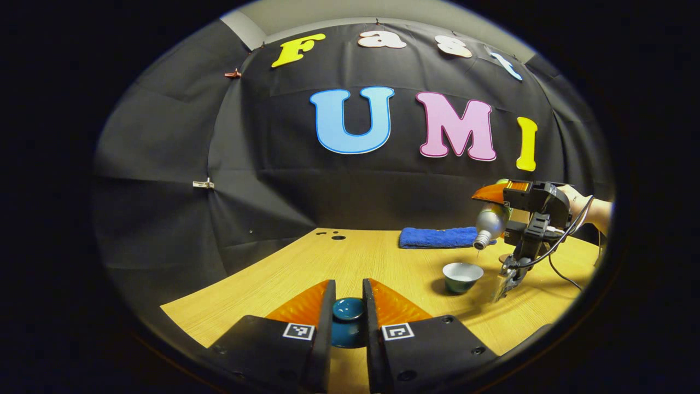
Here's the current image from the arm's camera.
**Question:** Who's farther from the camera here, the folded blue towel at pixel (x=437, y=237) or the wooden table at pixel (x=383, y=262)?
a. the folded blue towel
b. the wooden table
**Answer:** a. the folded blue towel

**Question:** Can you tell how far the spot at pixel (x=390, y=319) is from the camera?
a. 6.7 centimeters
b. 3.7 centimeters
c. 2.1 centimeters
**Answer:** a. 6.7 centimeters

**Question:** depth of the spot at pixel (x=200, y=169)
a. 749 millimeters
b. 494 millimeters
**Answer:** b. 494 millimeters

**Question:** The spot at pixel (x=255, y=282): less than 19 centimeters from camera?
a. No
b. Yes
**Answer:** a. No

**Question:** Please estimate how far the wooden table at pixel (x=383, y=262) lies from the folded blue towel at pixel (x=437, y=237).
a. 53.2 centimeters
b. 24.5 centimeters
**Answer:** b. 24.5 centimeters

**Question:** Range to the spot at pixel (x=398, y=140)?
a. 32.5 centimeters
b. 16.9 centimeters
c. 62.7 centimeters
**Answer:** c. 62.7 centimeters

